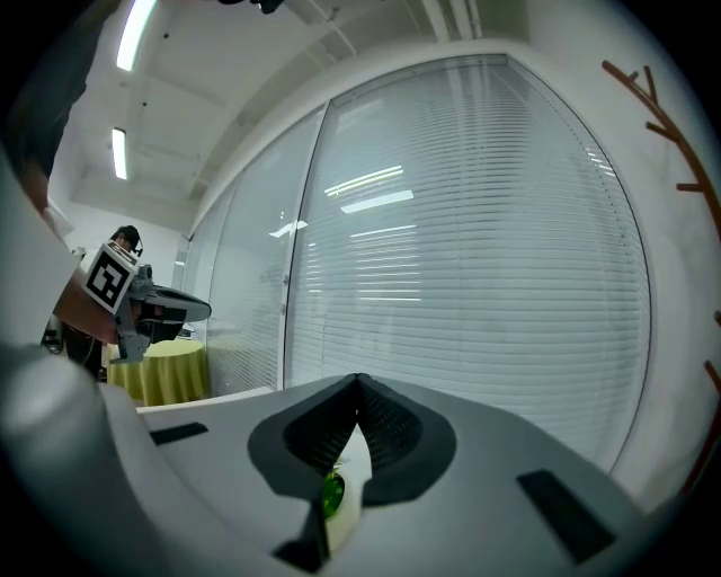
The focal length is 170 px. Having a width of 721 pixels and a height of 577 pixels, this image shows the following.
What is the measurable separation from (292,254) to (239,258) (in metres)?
0.459

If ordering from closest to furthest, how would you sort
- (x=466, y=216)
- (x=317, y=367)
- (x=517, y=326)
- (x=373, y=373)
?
(x=517, y=326) → (x=466, y=216) → (x=373, y=373) → (x=317, y=367)

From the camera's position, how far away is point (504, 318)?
0.822ft

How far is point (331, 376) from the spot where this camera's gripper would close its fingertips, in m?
0.381

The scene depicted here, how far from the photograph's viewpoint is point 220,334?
83.4cm

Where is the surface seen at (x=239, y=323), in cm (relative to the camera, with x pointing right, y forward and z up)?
(-58.6, 71.1, -17.5)

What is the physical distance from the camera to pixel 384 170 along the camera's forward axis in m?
0.424

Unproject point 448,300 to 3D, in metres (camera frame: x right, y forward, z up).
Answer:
(0.170, 0.308, -0.024)

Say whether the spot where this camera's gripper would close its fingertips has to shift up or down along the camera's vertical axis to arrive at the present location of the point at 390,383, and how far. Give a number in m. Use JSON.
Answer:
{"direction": "down", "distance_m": 0.153}

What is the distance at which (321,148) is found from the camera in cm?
59.6

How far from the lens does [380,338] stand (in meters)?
0.371

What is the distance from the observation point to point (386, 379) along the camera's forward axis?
1.140ft

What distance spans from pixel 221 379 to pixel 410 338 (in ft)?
3.829

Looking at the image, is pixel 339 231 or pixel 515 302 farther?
pixel 339 231

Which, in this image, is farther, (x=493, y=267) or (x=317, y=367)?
(x=317, y=367)

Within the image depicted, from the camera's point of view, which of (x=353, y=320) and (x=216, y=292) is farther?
(x=216, y=292)

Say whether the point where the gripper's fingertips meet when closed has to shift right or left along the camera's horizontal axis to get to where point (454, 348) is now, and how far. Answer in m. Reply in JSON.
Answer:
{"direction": "right", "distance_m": 0.185}

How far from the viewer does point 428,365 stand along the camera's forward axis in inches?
12.20

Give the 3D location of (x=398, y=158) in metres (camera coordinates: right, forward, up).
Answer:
(0.105, 0.407, 0.365)

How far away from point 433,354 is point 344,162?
25.03 inches

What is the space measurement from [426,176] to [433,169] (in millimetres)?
26

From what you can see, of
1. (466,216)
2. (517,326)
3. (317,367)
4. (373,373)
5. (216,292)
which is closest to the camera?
(517,326)

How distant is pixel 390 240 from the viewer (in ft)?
1.279

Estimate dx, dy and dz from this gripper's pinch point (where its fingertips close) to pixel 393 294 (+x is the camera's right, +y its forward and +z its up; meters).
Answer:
(0.079, 0.263, 0.038)

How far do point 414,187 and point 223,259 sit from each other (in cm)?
115.5

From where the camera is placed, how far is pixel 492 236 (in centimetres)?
27.5

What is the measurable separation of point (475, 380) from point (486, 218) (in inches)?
12.43
